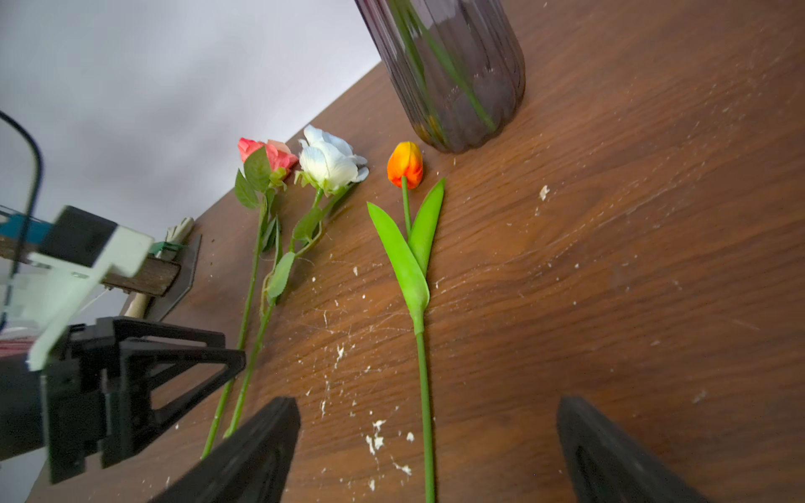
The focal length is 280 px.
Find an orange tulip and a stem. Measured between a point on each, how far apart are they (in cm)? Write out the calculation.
Orange tulip: pixel (406, 158), depth ≈ 25.8 cm
Stem: pixel (403, 184), depth ≈ 25.8 cm
Difference across the image ≈ 2.3 cm
Depth difference = 25.8 - 25.8 = 0.0 cm
Distance = √(difference across the image² + depth difference²) = √(2.3² + 0.0²) = 2.3 cm
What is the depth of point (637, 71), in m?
0.197
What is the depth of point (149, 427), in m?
0.191
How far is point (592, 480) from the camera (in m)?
0.080
